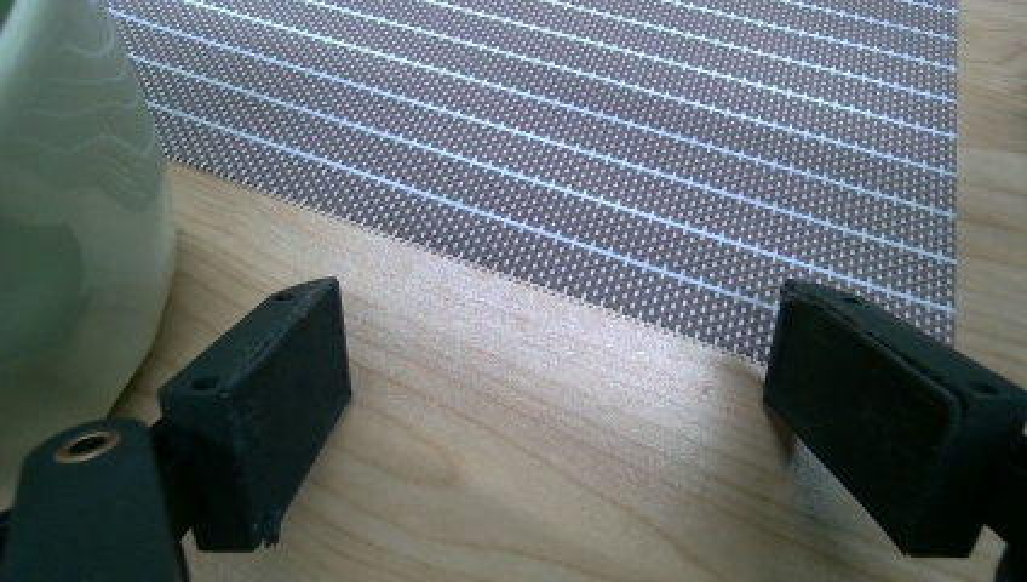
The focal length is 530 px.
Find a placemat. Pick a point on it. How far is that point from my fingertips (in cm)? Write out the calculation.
Where the fingertips would meet: at (553, 322), depth ≈ 11.2 cm
Placemat: at (662, 153), depth ≈ 12.7 cm
Ahead = object depth − fingertip depth = 12.7 − 11.2 = 1.5 cm
Right of the fingertips ≈ 2.8 cm
Down from the fingertips ≈ -4.0 cm
Total distance = √(ahead² + right² + down²) = √(1.5² + 2.8² + (-4.0)²) = 5.1 cm
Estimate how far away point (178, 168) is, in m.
0.125
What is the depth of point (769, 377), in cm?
9.9
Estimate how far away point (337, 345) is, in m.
0.087
